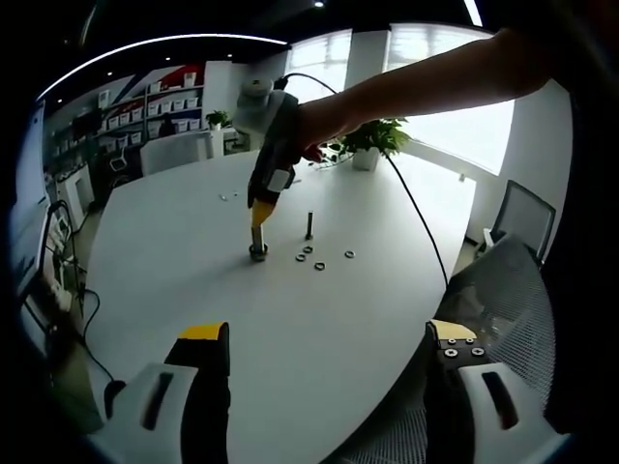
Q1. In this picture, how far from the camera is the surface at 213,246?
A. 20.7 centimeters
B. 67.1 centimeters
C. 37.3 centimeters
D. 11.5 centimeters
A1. C

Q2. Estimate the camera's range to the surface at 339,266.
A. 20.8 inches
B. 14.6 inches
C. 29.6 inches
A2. B

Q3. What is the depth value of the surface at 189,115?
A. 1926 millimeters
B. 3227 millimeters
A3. B

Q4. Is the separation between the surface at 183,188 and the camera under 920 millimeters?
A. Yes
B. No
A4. A

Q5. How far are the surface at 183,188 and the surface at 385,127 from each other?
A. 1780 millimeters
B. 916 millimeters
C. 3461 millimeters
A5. B

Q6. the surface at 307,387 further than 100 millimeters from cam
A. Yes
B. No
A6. A

